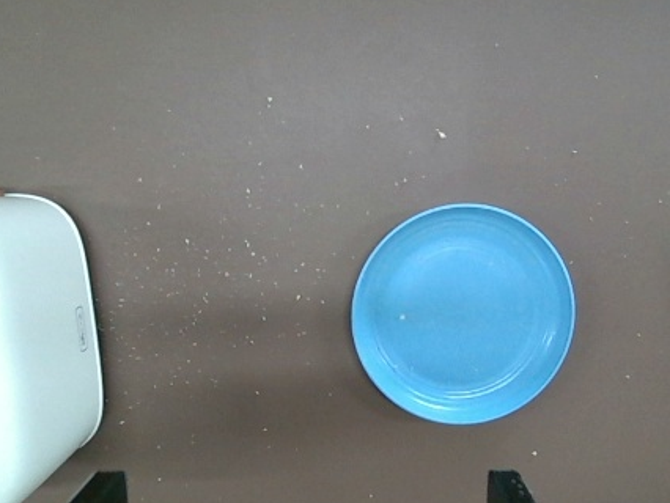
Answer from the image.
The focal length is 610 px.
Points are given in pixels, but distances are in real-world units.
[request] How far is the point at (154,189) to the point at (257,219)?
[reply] 0.093 m
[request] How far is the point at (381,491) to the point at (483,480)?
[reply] 0.098 m
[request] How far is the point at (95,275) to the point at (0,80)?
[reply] 0.186 m
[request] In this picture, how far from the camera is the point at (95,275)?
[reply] 0.547 m
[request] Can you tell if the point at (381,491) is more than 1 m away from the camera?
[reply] no
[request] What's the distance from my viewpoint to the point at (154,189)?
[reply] 0.541 m
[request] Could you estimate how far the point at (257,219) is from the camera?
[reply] 0.546 m
